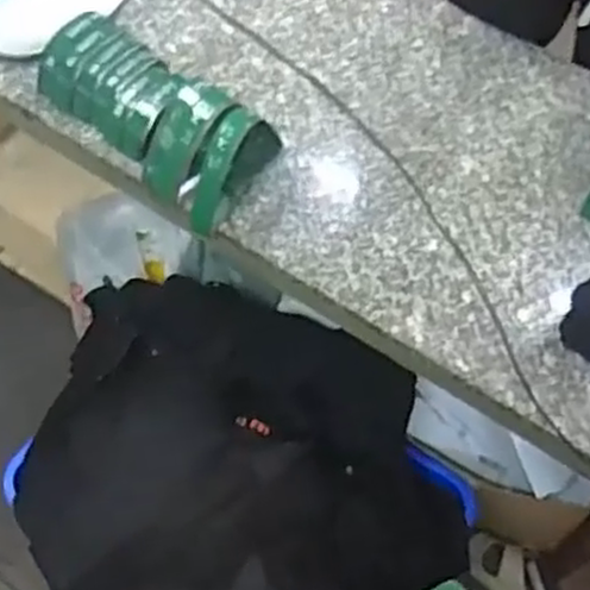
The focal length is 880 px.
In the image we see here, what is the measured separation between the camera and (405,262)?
3.686 feet

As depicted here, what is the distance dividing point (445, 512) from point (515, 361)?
1.171 feet

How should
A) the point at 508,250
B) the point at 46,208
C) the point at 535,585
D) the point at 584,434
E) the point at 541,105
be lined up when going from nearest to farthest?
1. the point at 584,434
2. the point at 508,250
3. the point at 541,105
4. the point at 535,585
5. the point at 46,208

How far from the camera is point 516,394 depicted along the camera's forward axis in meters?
1.038

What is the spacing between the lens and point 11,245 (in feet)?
6.562

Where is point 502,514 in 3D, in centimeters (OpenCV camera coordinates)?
(36.8, 39.5, 159.9)

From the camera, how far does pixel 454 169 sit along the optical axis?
1.217 meters

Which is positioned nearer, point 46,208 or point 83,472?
point 83,472

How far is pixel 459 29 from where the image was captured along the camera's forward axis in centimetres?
137.2

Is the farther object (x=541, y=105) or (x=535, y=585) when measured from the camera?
(x=535, y=585)

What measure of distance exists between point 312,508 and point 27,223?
46.28 inches

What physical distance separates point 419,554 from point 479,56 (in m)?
0.735

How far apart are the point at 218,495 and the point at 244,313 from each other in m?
0.310

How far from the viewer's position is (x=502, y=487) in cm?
157.5

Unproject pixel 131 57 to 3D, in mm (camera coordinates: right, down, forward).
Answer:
(-219, -315, 1170)

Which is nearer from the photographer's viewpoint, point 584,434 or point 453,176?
point 584,434

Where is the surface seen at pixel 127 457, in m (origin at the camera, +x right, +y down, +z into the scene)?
(-0.224, 0.218, 1.153)

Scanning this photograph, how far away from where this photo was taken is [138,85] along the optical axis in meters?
1.157

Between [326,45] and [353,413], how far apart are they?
0.539 metres

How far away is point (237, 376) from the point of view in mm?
1237

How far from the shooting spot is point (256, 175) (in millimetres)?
1171

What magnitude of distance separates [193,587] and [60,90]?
68.0 cm

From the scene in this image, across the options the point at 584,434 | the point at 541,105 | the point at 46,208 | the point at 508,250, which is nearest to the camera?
the point at 584,434
